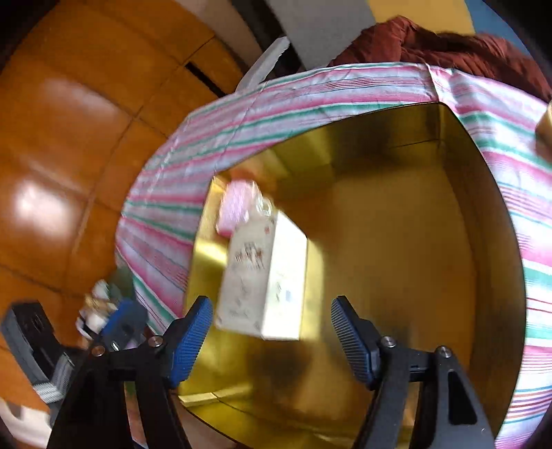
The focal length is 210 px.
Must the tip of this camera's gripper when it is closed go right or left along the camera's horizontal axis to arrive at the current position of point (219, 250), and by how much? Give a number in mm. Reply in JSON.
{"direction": "left", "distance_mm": 60}

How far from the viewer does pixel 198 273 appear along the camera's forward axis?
217 mm

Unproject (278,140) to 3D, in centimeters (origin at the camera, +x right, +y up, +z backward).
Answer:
(1.1, 14.9, -28.8)

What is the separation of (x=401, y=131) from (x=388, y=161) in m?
0.035

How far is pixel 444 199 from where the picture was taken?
136mm

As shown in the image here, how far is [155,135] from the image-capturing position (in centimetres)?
74.0

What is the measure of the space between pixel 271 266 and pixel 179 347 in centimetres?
9.5

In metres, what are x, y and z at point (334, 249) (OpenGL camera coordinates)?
(0.057, -0.008, -0.185)

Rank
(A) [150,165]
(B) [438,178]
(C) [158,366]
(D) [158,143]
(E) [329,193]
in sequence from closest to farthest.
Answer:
(C) [158,366]
(B) [438,178]
(E) [329,193]
(A) [150,165]
(D) [158,143]

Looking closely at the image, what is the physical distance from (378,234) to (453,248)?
70 mm

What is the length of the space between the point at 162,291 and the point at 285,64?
3.157 ft

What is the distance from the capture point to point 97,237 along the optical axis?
61.8 cm

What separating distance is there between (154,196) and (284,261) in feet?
1.642

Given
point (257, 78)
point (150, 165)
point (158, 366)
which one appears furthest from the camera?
point (150, 165)

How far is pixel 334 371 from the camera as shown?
146 millimetres

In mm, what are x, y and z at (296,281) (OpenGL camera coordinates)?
(22, -35, -181)

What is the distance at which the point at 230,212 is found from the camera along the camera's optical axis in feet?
0.769

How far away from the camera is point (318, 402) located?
0.140m

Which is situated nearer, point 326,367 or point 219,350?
point 326,367

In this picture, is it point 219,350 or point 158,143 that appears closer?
point 219,350

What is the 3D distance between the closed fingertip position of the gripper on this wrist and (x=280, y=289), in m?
0.032

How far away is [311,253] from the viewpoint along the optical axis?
197 millimetres

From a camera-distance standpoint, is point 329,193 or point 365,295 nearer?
point 365,295

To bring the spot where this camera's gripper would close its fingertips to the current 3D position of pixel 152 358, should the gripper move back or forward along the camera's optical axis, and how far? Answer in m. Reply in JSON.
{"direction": "back", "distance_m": 0.065}

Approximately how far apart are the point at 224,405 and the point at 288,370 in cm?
8.8

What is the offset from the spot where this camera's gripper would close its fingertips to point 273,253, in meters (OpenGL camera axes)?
(0.001, 0.027, -0.031)

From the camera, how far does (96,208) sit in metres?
0.598
